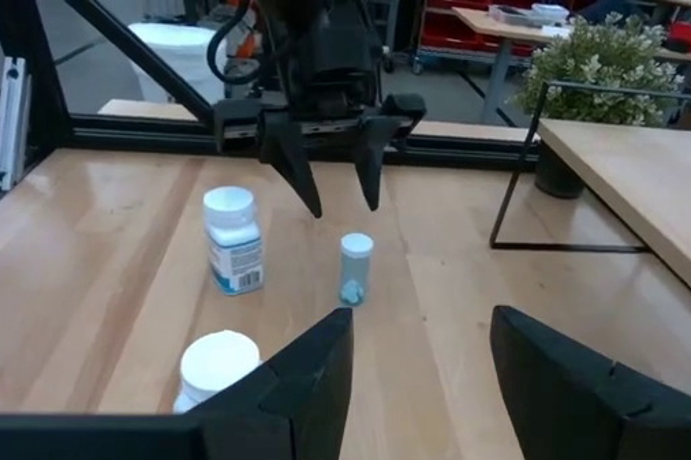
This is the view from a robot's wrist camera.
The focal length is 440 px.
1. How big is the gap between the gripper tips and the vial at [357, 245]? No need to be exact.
Close to 0.26 m.
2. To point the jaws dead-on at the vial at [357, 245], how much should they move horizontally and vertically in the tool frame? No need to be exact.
It's 0.03 m to the left and 0.07 m down in the gripper's frame.
